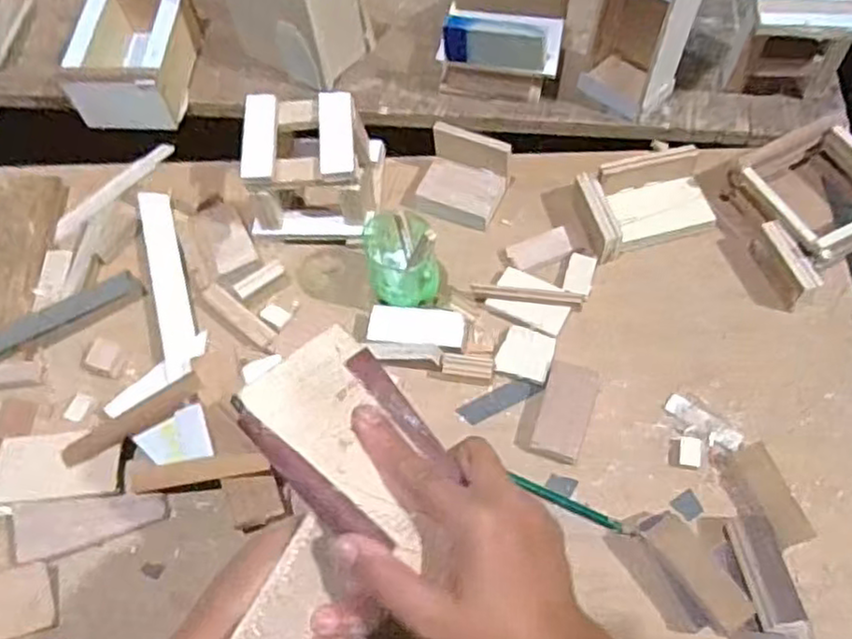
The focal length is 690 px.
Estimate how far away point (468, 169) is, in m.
0.613
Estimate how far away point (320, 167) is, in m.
0.578
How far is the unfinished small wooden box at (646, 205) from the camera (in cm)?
62.8
